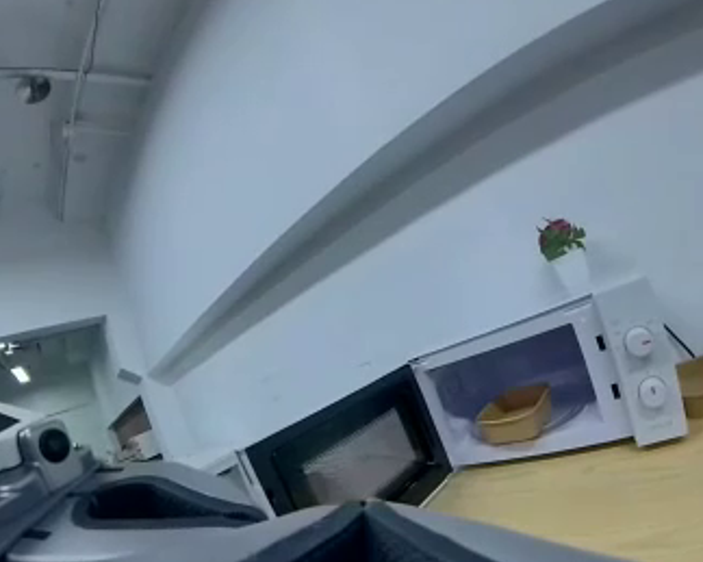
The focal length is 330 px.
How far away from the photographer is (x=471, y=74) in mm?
659

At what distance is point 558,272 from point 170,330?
208.3 cm

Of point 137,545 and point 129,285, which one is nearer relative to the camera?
point 137,545

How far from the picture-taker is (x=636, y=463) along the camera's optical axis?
0.329 metres

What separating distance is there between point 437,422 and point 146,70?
2.526m

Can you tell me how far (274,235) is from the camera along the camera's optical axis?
1123mm

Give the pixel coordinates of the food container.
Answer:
(513, 417)

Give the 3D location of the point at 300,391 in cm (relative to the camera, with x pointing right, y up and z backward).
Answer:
(-22.6, -47.7, -135.6)

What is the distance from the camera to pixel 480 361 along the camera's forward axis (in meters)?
0.783

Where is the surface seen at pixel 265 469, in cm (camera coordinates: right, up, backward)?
(-11.4, -23.9, -36.8)

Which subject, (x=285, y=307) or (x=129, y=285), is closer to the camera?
(x=285, y=307)

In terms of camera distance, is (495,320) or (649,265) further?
(495,320)

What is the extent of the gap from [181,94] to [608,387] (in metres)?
2.103

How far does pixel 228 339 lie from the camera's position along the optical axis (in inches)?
68.04

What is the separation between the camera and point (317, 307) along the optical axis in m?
1.245

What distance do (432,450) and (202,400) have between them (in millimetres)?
2040

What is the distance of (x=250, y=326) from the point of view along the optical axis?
1572mm

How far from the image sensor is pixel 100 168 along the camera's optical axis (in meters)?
2.350

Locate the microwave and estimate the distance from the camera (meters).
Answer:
(647, 365), 0.347 meters
